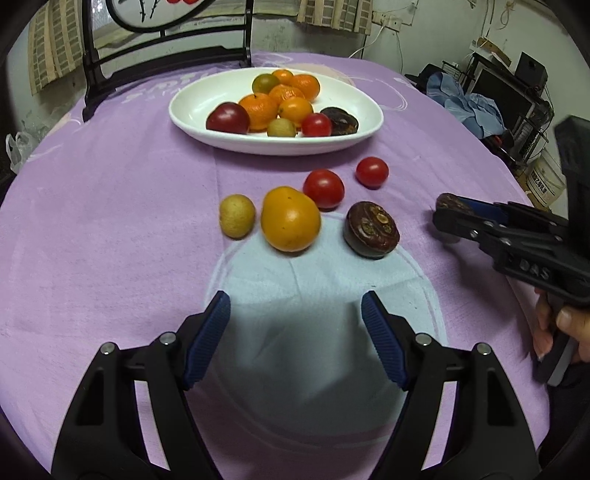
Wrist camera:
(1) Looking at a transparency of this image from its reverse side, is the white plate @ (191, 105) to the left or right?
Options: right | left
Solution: right
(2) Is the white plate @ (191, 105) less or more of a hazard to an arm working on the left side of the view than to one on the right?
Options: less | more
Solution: more
